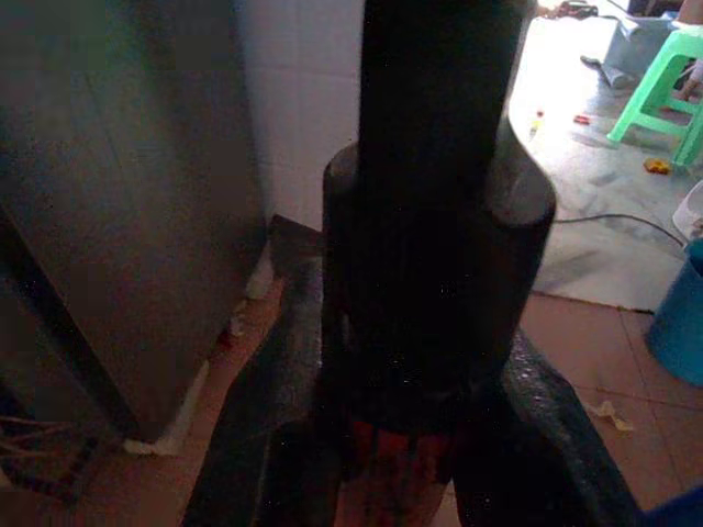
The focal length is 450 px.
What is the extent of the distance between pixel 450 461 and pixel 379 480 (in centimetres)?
1.2

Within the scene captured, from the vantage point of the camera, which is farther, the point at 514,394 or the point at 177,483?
the point at 177,483

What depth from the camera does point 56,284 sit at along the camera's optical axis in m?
0.484

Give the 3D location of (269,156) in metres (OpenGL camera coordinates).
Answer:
(-0.190, 0.241, -1.023)

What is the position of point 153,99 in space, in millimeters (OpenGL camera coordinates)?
(-259, 211, -581)

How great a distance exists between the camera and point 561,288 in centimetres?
115.4

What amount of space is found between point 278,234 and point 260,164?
0.210 meters

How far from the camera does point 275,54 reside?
85.9 centimetres

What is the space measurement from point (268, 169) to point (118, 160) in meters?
0.522

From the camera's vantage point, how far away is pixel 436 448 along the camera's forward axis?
0.220 feet

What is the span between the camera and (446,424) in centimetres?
6.4

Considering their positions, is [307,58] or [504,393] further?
[307,58]

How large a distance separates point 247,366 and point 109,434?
2.620 feet

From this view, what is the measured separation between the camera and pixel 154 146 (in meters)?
0.597

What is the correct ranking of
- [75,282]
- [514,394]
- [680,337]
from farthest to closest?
[680,337] > [75,282] > [514,394]

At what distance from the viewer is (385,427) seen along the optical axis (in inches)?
2.51

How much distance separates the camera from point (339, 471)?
6.5 centimetres

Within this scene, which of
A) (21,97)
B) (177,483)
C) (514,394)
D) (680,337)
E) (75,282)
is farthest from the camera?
(680,337)

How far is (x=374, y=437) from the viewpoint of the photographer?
65mm

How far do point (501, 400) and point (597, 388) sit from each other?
102.1 centimetres

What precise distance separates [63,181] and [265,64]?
0.526 meters

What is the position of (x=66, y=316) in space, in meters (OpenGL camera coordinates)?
(-0.329, -0.064, -0.514)

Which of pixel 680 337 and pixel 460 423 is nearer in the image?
pixel 460 423
